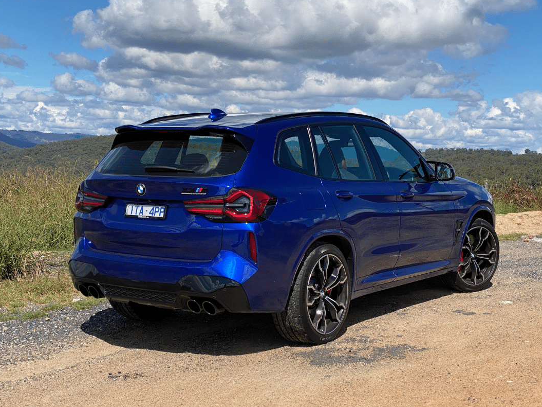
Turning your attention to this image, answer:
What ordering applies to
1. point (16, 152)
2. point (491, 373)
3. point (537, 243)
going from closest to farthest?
1. point (491, 373)
2. point (537, 243)
3. point (16, 152)

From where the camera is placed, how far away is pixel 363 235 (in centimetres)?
539

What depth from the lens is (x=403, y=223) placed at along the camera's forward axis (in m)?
5.87

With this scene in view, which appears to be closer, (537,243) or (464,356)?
(464,356)

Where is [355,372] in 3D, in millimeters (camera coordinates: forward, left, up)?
(4452, -603, -1202)

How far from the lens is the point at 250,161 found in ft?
15.0

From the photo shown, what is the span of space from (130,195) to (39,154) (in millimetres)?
14926

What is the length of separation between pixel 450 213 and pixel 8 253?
17.3 ft

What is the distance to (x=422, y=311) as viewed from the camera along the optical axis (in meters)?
6.32

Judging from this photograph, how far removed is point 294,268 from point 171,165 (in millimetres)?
1204

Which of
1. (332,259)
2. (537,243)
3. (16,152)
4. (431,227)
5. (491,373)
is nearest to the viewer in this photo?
(491,373)

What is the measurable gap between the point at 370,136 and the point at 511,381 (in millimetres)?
2600

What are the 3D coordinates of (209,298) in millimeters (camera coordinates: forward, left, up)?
(4453, 433, -674)

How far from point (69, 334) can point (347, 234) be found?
2.58 meters

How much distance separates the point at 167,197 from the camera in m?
4.53

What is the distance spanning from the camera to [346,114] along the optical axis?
231 inches

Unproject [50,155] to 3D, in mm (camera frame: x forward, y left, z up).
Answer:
(15561, 5429, 1177)

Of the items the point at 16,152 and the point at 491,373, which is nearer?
the point at 491,373

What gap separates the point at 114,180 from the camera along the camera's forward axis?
4821mm

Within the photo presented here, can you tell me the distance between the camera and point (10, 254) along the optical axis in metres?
7.75

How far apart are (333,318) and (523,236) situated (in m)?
8.37

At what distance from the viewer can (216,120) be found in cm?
517
